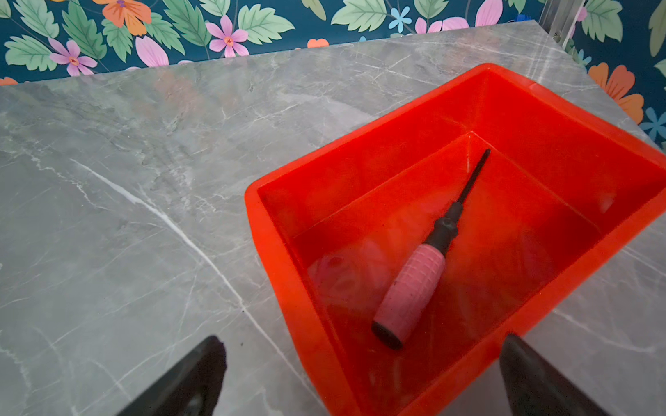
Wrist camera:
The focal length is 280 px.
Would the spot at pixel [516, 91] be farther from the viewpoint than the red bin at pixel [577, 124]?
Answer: yes
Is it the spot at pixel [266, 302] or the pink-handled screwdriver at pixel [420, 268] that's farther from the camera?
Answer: the spot at pixel [266, 302]
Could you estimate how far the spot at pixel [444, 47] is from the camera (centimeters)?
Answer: 33.3 cm
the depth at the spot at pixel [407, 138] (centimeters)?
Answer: 19.3 cm
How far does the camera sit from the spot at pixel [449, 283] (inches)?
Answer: 6.6 in
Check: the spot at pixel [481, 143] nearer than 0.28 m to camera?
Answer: yes
